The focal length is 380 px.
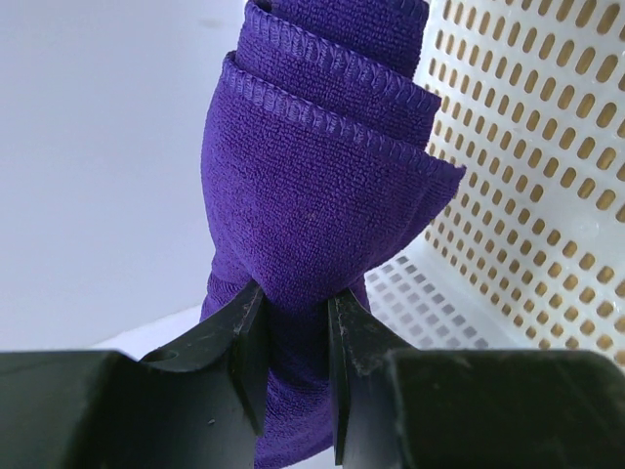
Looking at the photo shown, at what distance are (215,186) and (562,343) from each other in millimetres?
210

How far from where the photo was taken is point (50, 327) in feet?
0.861

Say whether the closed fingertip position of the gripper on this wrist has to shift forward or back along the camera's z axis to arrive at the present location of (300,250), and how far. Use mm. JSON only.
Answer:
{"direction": "back", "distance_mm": 40}

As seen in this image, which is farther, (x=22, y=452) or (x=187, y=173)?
(x=187, y=173)

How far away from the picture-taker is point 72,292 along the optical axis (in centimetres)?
25.6

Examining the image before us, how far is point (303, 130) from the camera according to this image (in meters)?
0.098

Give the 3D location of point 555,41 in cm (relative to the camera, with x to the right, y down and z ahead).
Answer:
(10.9, -9.0, 17.1)

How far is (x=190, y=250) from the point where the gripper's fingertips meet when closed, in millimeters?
164

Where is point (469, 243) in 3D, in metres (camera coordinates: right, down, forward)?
(0.103, 0.003, 0.255)

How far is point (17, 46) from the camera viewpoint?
171 millimetres

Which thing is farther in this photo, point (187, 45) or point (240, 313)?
point (187, 45)

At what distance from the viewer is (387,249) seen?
0.118m

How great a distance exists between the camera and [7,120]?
184mm

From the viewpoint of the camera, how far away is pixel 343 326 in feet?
0.301

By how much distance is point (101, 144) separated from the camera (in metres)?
0.212

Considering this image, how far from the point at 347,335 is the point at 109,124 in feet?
0.631

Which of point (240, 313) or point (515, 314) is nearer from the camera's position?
point (240, 313)

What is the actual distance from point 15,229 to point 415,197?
225 mm

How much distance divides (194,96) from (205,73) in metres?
0.014

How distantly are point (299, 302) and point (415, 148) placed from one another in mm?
56

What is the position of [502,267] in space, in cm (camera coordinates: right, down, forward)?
(11.6, 1.7, 23.6)

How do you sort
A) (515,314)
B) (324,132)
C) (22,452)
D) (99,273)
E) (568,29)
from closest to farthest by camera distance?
1. (22,452)
2. (324,132)
3. (568,29)
4. (515,314)
5. (99,273)

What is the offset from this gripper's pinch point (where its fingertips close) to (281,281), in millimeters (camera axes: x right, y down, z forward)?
(-4, -4, -35)

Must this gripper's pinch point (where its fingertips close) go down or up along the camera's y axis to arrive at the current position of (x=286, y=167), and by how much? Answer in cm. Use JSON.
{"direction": "up", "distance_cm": 3.6}

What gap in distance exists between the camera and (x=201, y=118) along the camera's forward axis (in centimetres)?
23.4

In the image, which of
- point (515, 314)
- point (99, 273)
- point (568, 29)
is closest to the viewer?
point (568, 29)

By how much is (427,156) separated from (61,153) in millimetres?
198
